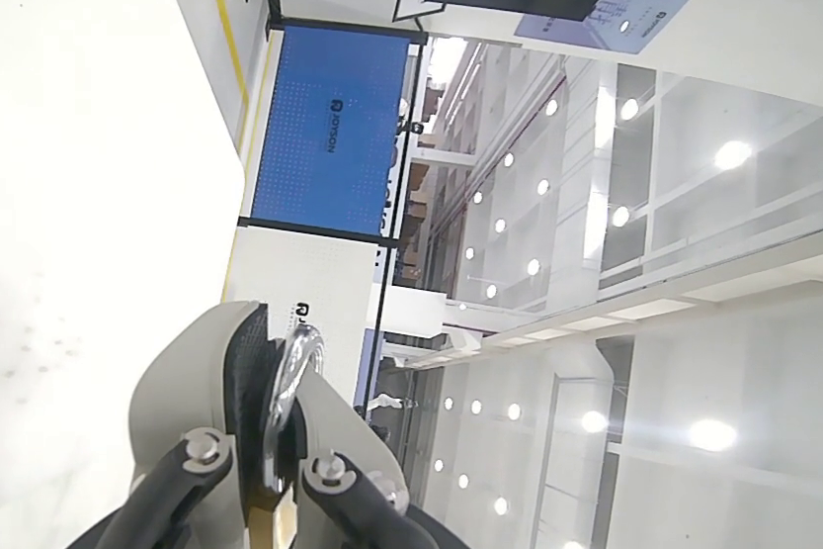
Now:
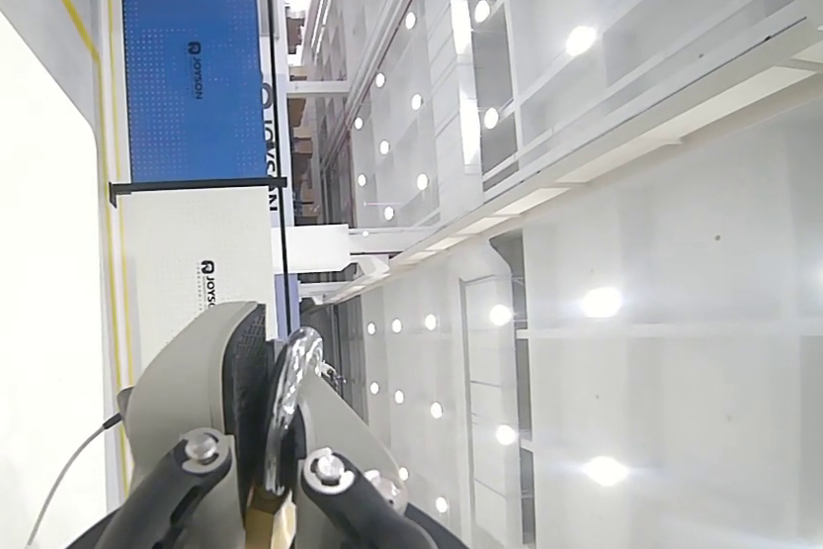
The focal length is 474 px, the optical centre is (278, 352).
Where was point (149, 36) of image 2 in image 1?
[296, 87]
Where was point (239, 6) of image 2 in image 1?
[387, 73]
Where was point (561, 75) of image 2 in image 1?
[705, 187]
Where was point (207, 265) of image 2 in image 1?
[302, 307]
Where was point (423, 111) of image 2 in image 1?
[548, 197]
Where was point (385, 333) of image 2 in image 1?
[462, 412]
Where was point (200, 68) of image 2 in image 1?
[337, 124]
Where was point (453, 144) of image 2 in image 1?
[574, 236]
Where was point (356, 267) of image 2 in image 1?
[445, 338]
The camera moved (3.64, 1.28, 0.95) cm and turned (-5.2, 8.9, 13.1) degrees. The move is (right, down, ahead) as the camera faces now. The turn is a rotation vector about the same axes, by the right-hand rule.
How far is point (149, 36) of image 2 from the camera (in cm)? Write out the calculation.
Match in image 1: (296, 87)
Lens distortion: too large to triangulate
Depth by eye ≈ 313.6 cm
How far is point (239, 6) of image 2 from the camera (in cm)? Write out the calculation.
Match in image 1: (387, 73)
Lens distortion: too large to triangulate
Depth by eye ≈ 316.0 cm
